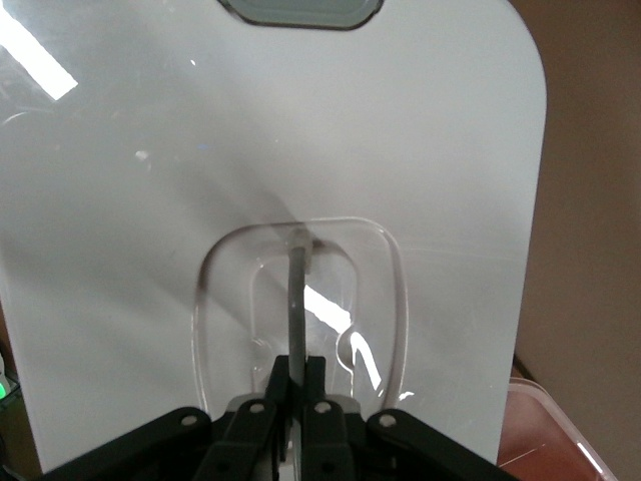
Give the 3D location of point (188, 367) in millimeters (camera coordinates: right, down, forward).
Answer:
(-76, 69, 218)

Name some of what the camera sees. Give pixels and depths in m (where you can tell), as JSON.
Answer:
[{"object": "pink box", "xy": [560, 431]}, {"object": "lid", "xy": [300, 129], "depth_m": 0.188}]

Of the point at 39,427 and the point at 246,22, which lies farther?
the point at 39,427

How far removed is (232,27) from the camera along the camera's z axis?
0.157m

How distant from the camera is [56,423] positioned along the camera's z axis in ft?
0.654

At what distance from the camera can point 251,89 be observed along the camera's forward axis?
0.174 m

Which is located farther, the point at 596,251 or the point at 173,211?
the point at 596,251

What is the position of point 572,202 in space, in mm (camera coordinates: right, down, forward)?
(312, -53, 484)

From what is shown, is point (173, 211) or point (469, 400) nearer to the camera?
point (173, 211)

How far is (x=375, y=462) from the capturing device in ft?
0.354

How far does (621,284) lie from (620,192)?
0.440 ft

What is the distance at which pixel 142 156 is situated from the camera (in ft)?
0.601

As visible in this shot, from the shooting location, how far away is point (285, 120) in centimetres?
18.4

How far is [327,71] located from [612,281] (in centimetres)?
54.2

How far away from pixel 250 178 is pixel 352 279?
0.258ft

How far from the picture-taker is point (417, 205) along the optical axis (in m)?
0.213

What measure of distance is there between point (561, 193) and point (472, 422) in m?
0.356

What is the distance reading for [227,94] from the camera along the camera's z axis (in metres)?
0.174
